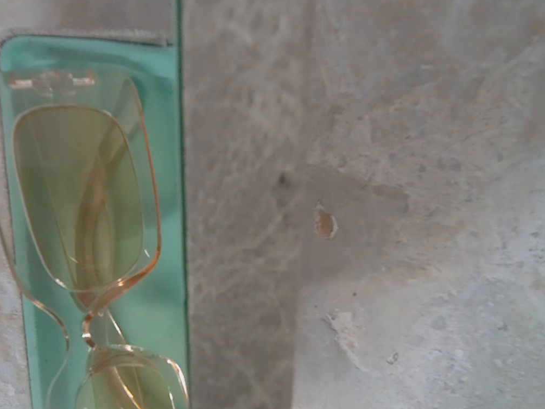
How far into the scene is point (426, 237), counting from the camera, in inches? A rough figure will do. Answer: I'd say 5 in.
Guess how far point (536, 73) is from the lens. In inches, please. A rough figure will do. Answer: Estimated at 5 in.
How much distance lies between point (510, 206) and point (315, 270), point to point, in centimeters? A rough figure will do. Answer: Best guess: 7 cm.
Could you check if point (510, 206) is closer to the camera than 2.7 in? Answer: no
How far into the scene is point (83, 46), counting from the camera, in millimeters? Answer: About 133 mm.
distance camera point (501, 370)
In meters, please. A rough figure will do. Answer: Somewhere near 0.14 m.
